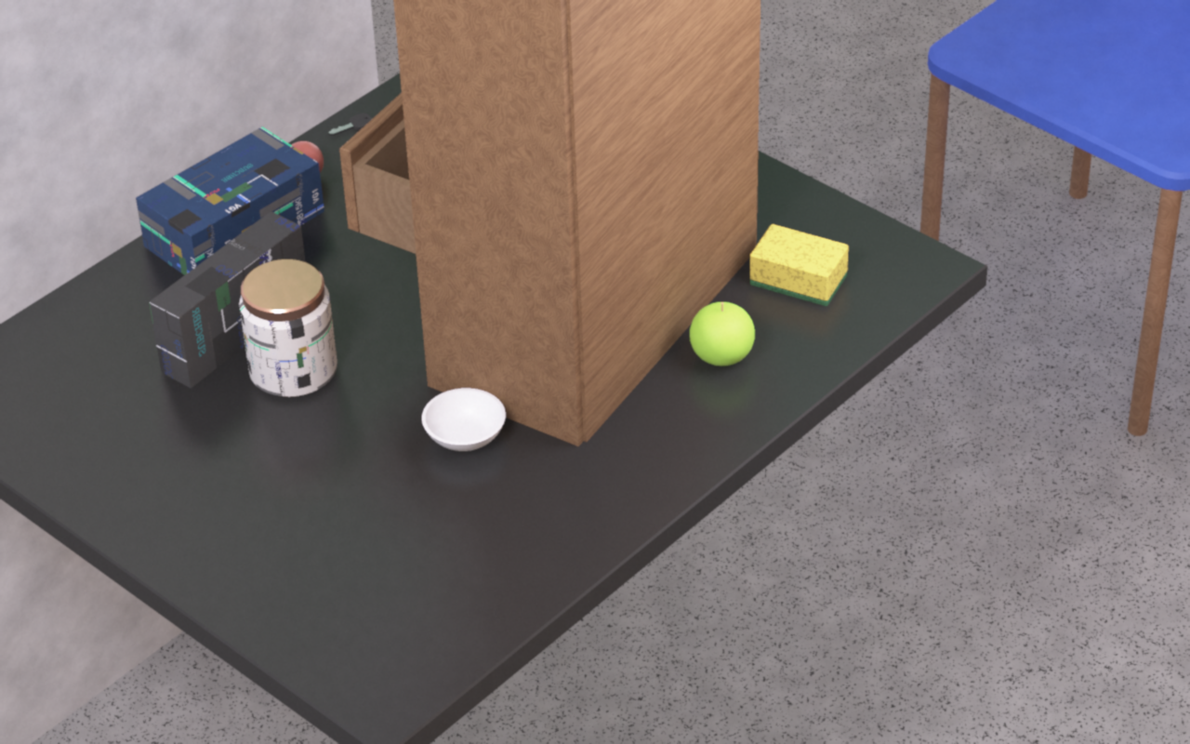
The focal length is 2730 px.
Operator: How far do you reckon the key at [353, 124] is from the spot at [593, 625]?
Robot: 2.9 ft.
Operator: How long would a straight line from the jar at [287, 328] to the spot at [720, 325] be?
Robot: 1.4 ft.
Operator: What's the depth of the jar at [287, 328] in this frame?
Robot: 8.5 ft.
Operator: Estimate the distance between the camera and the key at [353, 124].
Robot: 9.8 ft.
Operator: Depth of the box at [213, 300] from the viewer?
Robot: 8.7 ft.
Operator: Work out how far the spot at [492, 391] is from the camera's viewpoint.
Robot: 8.6 ft.
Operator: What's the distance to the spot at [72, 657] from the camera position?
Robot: 11.3 ft.
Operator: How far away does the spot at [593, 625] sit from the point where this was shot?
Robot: 11.7 ft.
